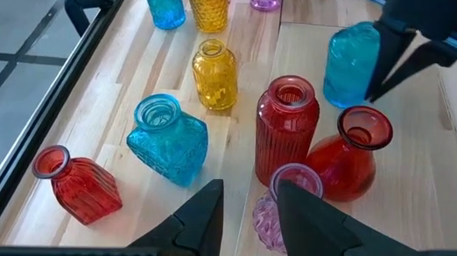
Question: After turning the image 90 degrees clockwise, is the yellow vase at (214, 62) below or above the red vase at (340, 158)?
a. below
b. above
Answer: b. above

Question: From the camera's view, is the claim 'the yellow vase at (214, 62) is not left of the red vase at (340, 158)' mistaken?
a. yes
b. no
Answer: a. yes

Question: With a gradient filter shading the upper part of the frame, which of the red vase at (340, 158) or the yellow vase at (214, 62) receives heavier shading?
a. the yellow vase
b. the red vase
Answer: a. the yellow vase

